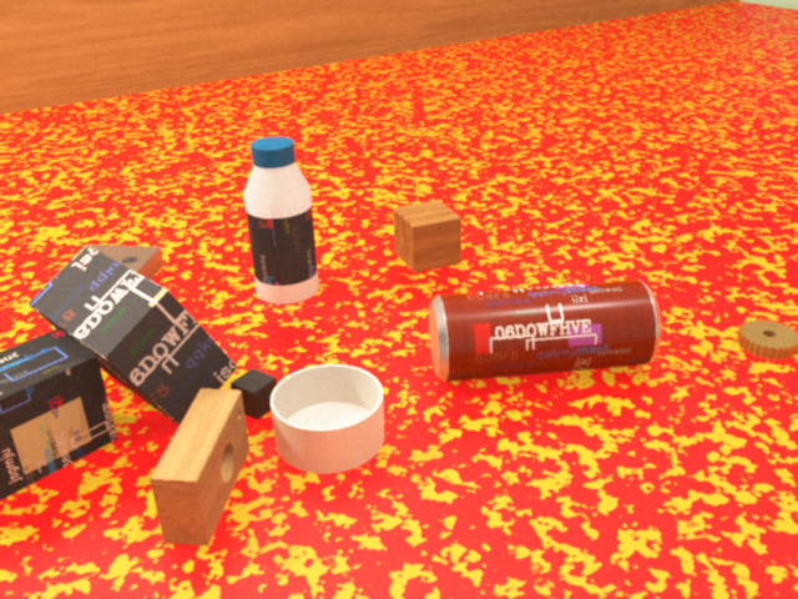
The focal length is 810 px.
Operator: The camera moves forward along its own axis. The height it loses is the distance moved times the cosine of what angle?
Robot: ~61°
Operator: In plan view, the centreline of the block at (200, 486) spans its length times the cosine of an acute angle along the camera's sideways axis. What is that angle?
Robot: ~83°
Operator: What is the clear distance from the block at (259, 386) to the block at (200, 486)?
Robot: ~3 cm
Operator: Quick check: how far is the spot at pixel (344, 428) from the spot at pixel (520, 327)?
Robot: ~12 cm
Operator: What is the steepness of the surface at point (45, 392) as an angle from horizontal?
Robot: ~90°
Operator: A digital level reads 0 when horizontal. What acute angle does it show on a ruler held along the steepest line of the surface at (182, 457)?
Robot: ~0°
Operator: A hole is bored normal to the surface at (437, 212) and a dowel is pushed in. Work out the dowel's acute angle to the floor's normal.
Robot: ~0°
